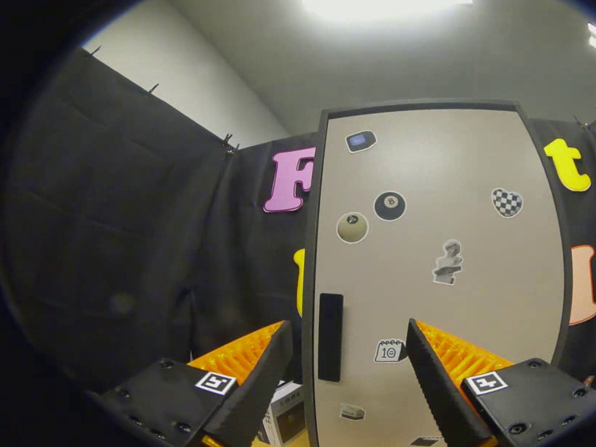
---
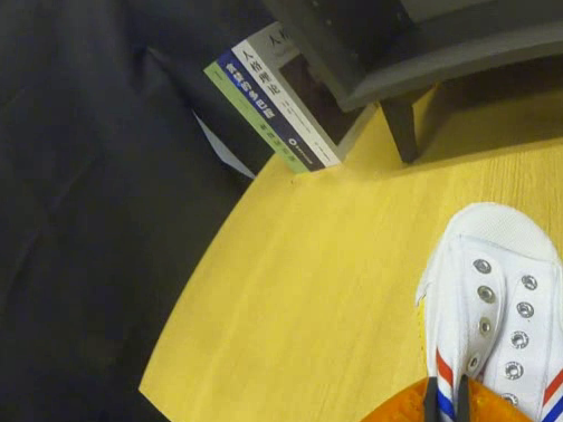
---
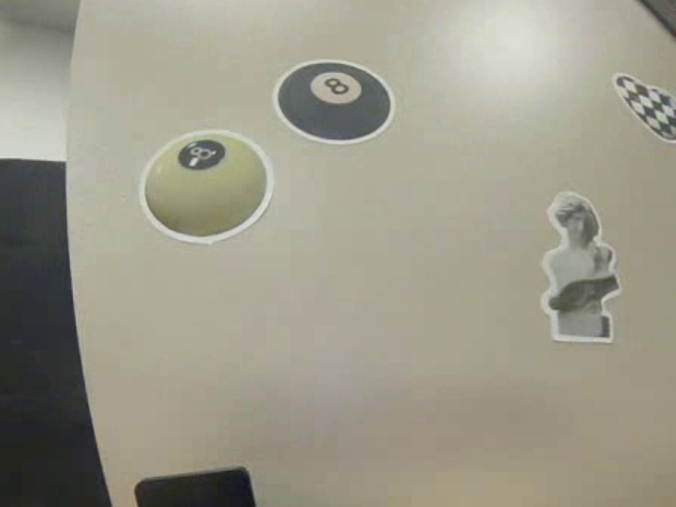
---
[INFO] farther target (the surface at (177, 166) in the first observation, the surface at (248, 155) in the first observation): the surface at (248, 155) in the first observation
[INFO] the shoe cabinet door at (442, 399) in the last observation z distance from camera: 140 mm
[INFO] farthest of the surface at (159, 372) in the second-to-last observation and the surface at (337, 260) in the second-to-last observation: the surface at (159, 372) in the second-to-last observation
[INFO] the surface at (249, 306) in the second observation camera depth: 435 mm
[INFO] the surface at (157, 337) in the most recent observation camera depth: 138 mm
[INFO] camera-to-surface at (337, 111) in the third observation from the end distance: 410 mm
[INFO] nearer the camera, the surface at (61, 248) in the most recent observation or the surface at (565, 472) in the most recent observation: the surface at (565, 472) in the most recent observation
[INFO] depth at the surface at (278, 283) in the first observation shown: 803 mm
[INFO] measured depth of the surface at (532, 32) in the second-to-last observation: 243 mm
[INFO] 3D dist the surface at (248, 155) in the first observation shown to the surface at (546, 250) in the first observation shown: 1184 mm
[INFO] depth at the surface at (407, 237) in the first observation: 278 mm
